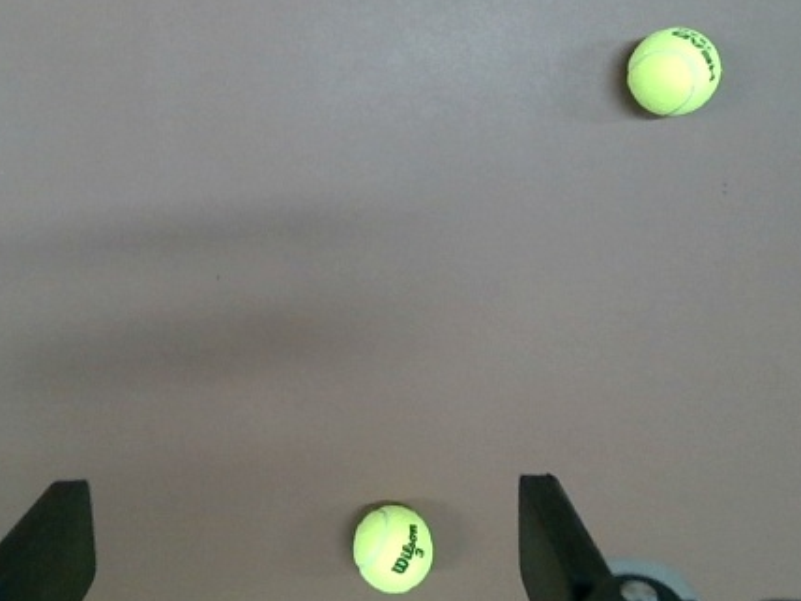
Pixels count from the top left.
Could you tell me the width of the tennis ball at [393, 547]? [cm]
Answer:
6.7 centimetres
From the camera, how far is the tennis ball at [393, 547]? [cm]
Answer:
59.3 centimetres
